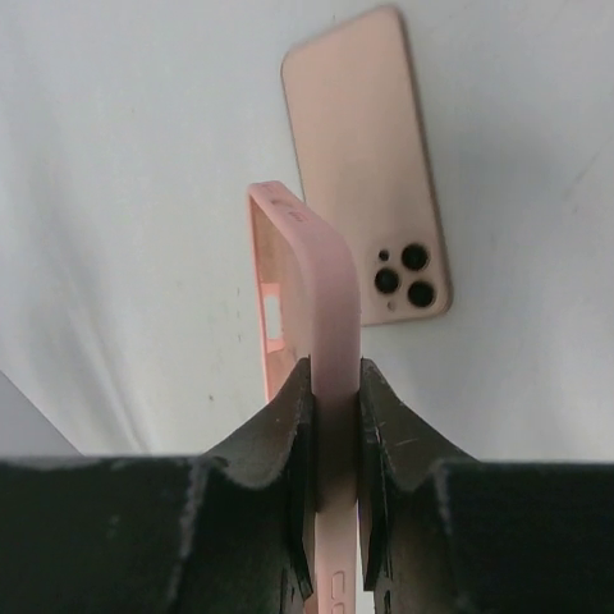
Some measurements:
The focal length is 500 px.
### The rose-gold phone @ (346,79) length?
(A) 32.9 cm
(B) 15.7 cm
B

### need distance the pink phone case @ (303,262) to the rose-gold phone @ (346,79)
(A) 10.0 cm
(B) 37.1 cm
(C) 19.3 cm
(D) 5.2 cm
C

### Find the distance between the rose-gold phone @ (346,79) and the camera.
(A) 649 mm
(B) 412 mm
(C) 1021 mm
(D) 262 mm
D

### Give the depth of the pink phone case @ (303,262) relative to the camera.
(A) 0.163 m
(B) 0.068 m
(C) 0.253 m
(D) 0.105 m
D

